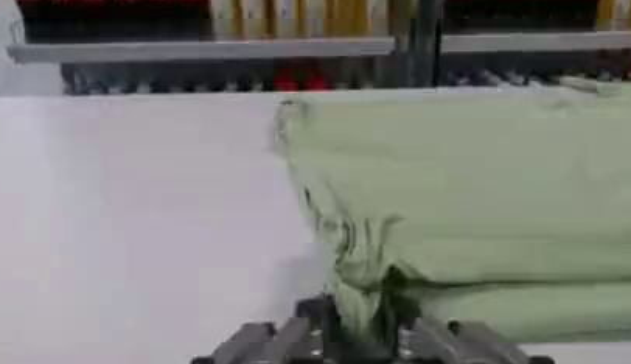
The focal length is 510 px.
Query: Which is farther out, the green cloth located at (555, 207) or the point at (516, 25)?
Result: Of the green cloth located at (555, 207) and the point at (516, 25), the more remote from the camera is the point at (516, 25).
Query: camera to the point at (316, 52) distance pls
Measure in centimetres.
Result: The estimated depth of the point at (316, 52) from the camera is 123.5 centimetres.
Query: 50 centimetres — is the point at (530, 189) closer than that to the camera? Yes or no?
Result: yes
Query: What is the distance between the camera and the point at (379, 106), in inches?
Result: In this image, the depth of the point at (379, 106) is roughly 19.7 inches.
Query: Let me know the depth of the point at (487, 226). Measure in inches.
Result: In this image, the depth of the point at (487, 226) is roughly 10.6 inches.
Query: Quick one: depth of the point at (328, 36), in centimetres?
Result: Measured from the camera, the point at (328, 36) is 125.0 centimetres away.
